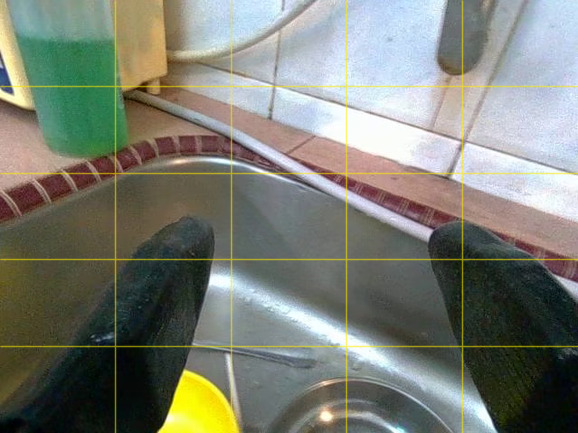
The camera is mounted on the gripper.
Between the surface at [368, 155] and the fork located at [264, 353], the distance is 20.8 centimeters.
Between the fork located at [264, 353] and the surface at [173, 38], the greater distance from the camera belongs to the surface at [173, 38].
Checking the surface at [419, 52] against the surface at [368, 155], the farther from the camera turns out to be the surface at [368, 155].
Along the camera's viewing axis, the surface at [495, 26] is 26.2 centimeters out.
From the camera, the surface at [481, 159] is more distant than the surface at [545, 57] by 4.8 centimeters.
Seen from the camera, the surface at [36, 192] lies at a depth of 23.5 centimeters.
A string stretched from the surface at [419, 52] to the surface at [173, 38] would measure 26.2 centimeters.
